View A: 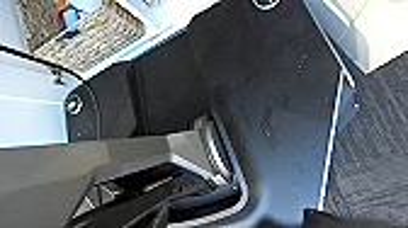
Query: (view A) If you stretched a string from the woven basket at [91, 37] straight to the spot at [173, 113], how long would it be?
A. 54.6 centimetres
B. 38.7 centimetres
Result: B
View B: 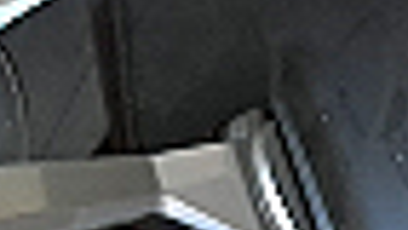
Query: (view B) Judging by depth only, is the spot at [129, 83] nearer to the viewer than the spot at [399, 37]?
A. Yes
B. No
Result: B
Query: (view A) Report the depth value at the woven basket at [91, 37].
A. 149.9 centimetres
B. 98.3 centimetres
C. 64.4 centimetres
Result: C
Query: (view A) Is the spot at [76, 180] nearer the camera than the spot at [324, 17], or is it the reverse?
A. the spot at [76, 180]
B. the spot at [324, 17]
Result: A
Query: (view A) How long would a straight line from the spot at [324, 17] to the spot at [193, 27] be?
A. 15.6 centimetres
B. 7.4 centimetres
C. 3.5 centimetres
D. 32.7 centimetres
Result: D
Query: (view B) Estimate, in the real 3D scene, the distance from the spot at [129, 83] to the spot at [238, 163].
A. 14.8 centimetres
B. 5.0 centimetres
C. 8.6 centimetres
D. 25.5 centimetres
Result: D
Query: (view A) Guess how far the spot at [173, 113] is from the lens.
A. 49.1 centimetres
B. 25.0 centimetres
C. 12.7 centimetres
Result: A
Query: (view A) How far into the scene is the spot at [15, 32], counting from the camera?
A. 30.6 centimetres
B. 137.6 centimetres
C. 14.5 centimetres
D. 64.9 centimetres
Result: D
